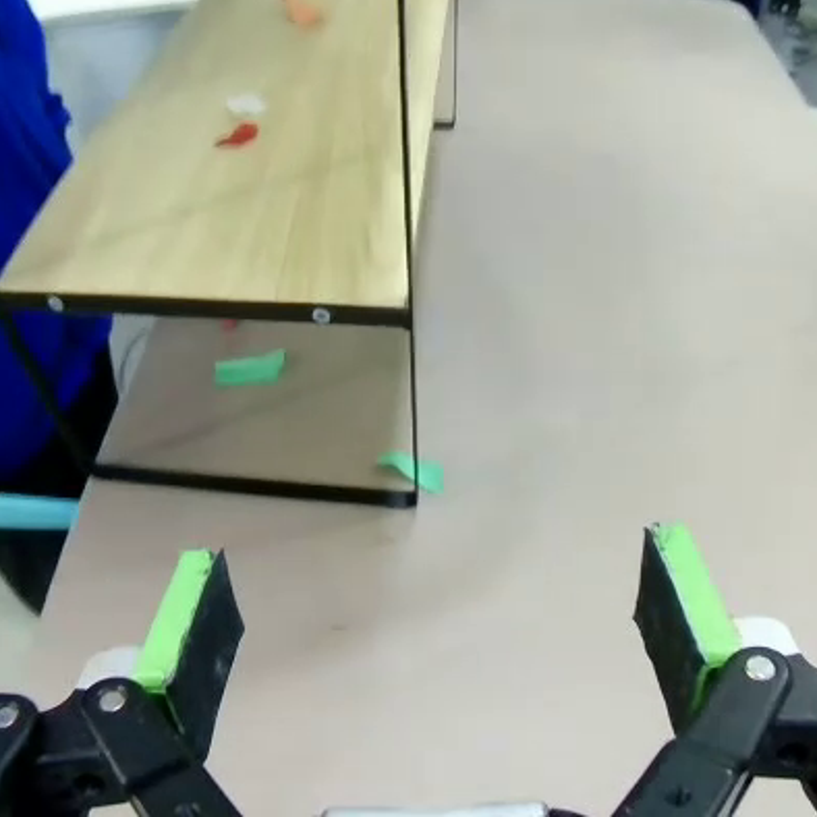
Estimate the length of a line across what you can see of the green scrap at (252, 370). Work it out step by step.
Actual size ≈ 4.6 cm
Endpoints: (217, 377), (284, 364)
Size in the image = √((284 − 217)² + (377 − 364)²) = 68 px
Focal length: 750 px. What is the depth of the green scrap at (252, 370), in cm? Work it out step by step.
Distance from the camera = focal length × actual size ÷ size in the image = 750 × 4.6 ÷ 68 = 50.7 cm
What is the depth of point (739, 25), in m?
0.869
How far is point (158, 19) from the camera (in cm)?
105.9
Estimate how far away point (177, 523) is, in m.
0.420
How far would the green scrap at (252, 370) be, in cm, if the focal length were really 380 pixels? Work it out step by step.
Distance from the camera = focal length × actual size ÷ size in the image = 380 × 4.6 ÷ 68 = 25.7 cm
